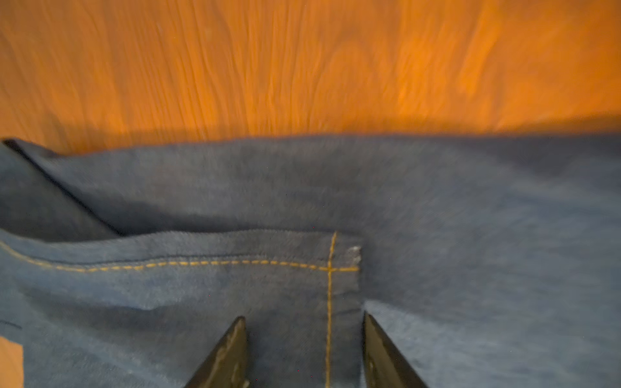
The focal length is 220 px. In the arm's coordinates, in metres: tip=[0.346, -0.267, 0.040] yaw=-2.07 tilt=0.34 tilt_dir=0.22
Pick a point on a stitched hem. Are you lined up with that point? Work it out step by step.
Stitched hem: pixel (329, 268)
Going straight down, the gripper lands at: (312, 294)
Gap right in the image ≈ 0.010 m
Gap up in the image ≈ 0.022 m
Image right, in the arm's axes = (cos(yaw), sin(yaw)) = (cos(-2.07), sin(-2.07)) = (-0.479, -0.878)
Image up, in the arm's axes = (-sin(yaw), cos(yaw)) = (0.878, -0.479)
Move = gap right * image right + gap up * image up = 0.010 * (-0.479, -0.878) + 0.022 * (0.878, -0.479) = (0.015, -0.019) m
Goal = tip + move = (0.346, -0.267) + (0.015, -0.019) = (0.361, -0.286) m
Length of the move = sqrt(0.015^2 + (-0.019)^2) = 0.024 m
Lined up (within 0.02 m)? 0.024 >= 0.02, so no
